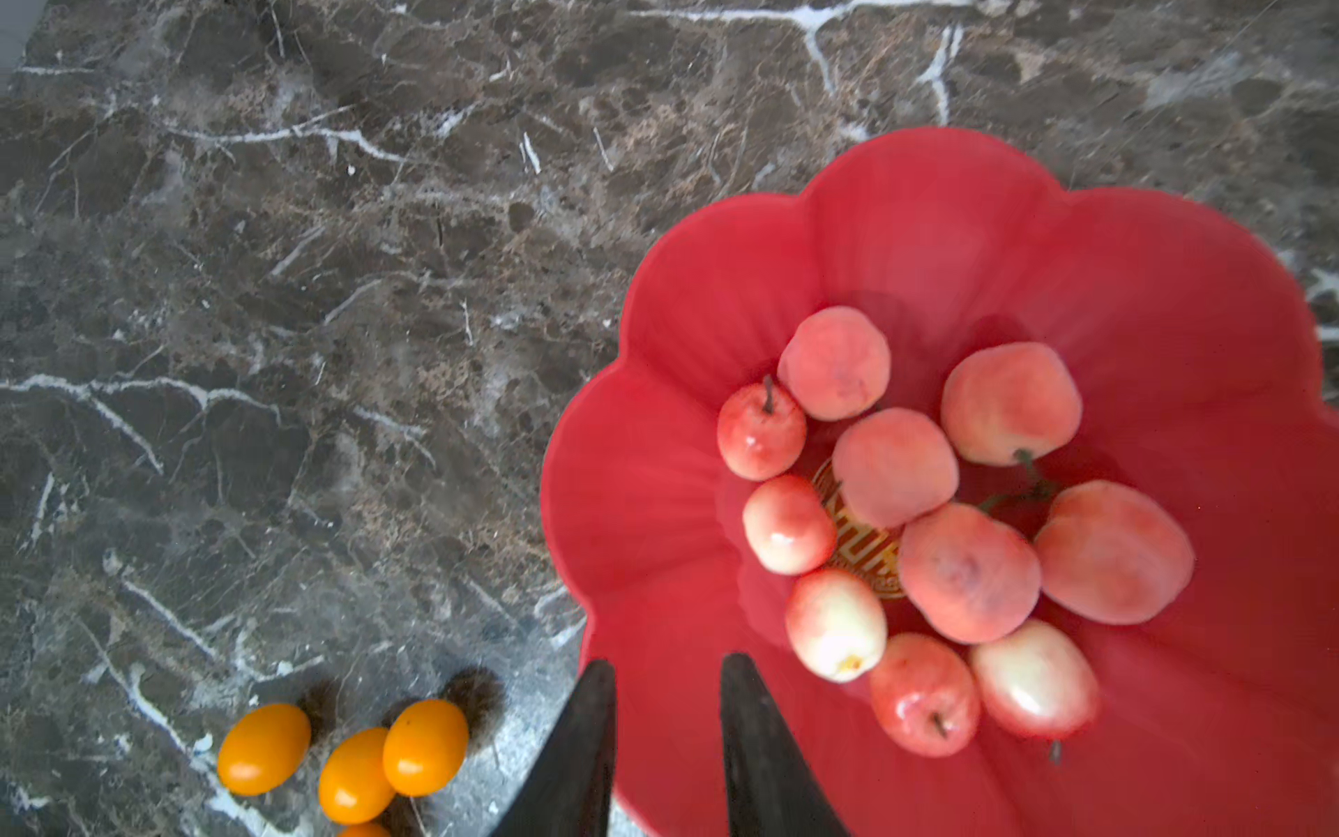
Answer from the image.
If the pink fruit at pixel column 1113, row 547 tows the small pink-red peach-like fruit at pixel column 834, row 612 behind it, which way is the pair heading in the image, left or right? right
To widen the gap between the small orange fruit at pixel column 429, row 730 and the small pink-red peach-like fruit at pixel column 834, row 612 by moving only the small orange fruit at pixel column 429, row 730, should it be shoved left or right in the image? left
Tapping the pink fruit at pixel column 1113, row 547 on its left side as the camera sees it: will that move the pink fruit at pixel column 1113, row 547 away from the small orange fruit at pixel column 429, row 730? yes
